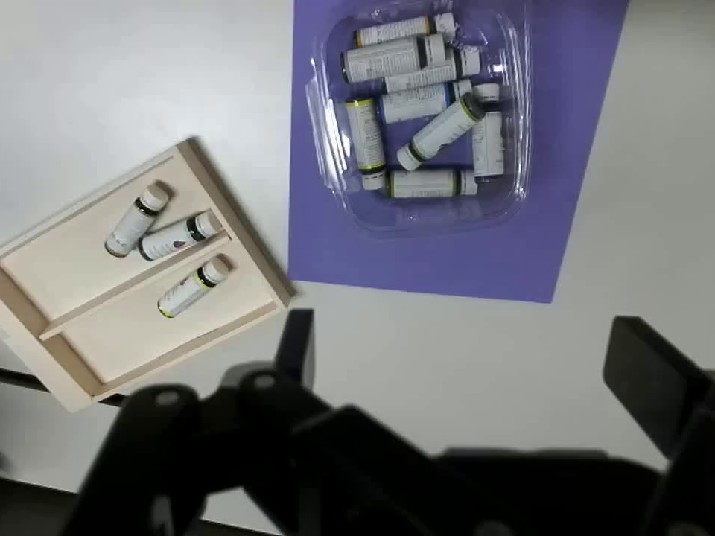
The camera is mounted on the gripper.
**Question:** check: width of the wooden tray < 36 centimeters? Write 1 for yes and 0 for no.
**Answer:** 1

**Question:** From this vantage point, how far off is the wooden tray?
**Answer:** 56.7 centimeters

